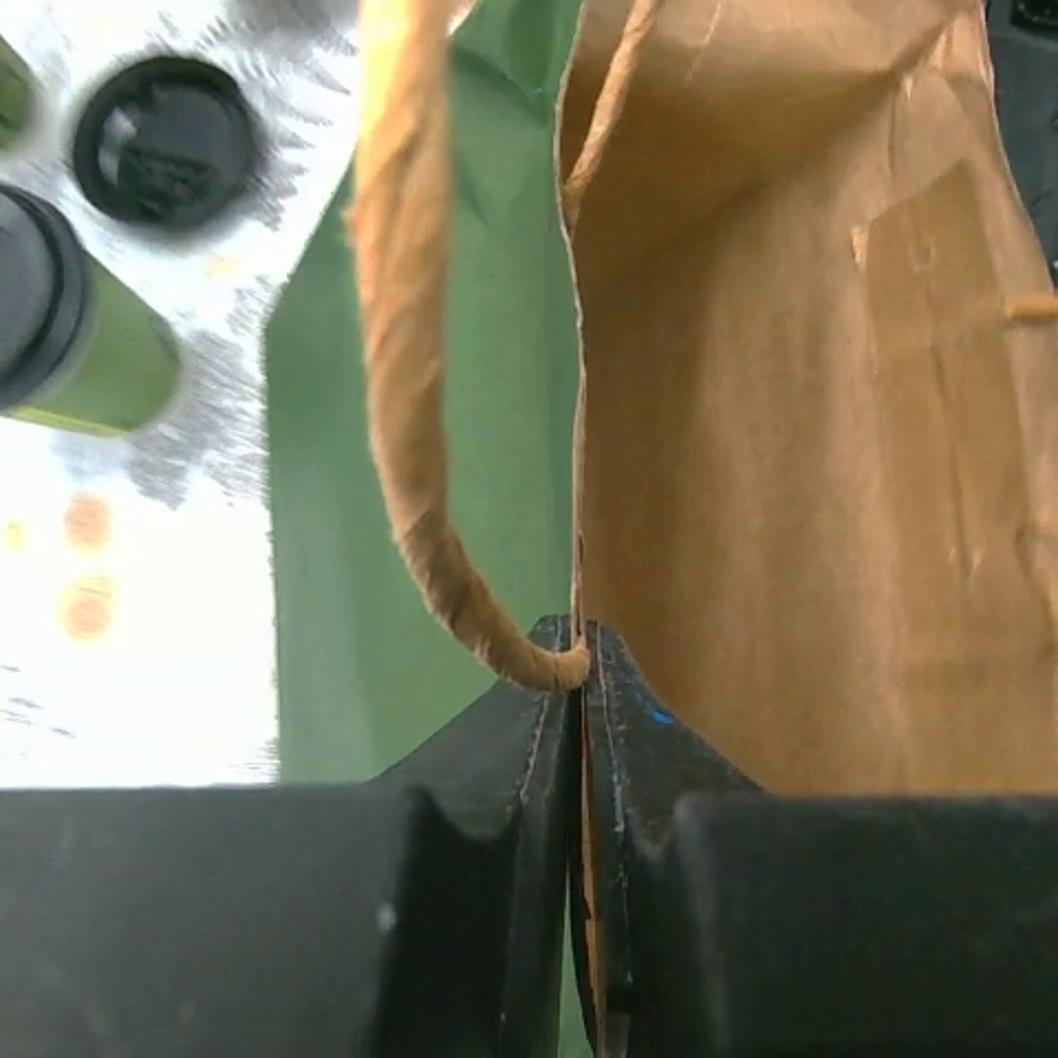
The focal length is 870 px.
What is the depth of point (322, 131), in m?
0.43
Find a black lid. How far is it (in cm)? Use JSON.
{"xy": [166, 137], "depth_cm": 42.7}
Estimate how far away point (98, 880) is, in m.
0.03
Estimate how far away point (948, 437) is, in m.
0.21
